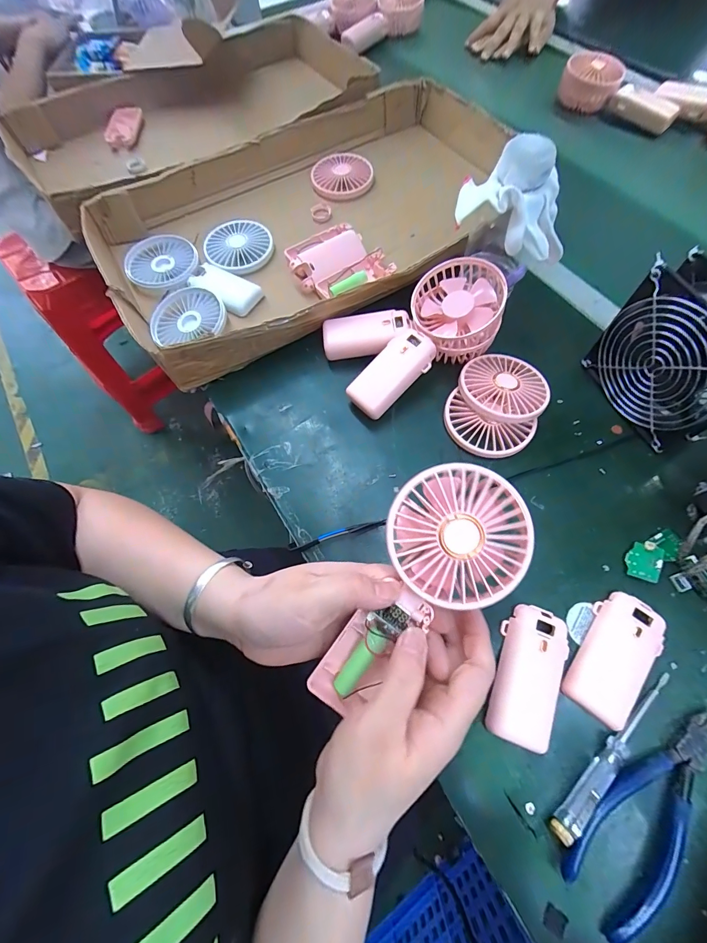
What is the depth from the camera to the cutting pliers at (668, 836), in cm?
24.5
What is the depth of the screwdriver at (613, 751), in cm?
25.4
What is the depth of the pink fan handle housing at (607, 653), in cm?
27.8
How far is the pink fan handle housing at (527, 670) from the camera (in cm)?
27.5
